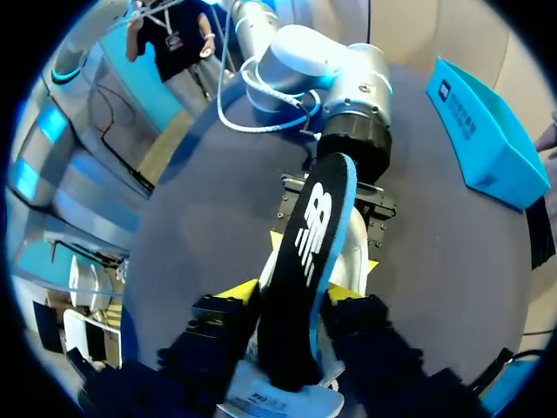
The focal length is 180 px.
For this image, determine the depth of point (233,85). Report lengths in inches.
17.7

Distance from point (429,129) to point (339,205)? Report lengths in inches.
15.8

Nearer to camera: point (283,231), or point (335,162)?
point (335,162)

